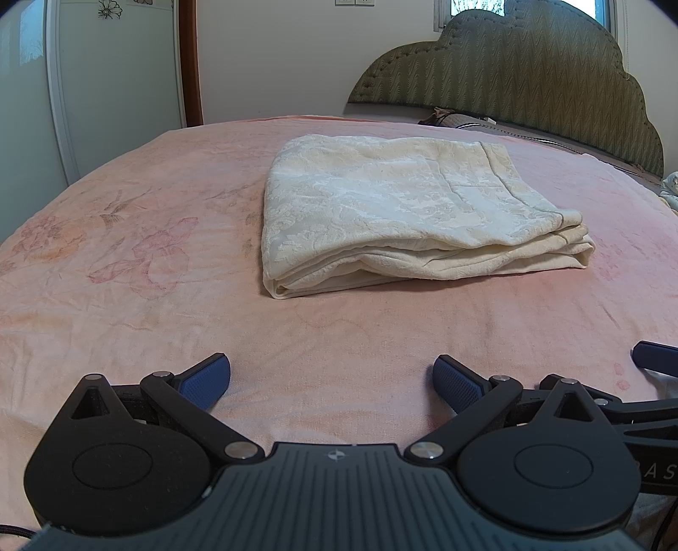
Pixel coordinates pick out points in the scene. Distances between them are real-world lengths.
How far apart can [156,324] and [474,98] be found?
1.552 metres

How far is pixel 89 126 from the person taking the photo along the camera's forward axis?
2.220 ft

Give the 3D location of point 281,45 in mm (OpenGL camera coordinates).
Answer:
(-258, 1121, -1139)

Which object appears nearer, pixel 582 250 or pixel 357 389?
pixel 357 389

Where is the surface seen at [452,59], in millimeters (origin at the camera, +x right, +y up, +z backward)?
(519, 1029, -1085)

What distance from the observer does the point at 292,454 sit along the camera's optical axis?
0.061 meters

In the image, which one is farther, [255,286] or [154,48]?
[154,48]

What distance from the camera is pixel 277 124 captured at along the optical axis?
0.554m

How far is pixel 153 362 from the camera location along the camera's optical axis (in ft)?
0.464

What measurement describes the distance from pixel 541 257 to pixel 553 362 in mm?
102

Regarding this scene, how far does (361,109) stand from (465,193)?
4.254ft

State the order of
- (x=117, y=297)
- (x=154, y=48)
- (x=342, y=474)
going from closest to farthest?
(x=342, y=474), (x=117, y=297), (x=154, y=48)

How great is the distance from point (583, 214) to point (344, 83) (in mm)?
1298

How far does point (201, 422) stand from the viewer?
0.070 m

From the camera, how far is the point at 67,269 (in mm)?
196

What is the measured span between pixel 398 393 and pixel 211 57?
169.0cm

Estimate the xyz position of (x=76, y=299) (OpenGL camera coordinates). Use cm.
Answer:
(-18.6, -0.7, -17.1)

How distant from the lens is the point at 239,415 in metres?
0.124

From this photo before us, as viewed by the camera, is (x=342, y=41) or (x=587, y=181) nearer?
(x=587, y=181)

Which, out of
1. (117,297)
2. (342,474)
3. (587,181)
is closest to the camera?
(342,474)

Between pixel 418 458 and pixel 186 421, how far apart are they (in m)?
0.057

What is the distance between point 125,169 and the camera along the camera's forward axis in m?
0.383

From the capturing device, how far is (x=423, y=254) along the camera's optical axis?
18.3 cm
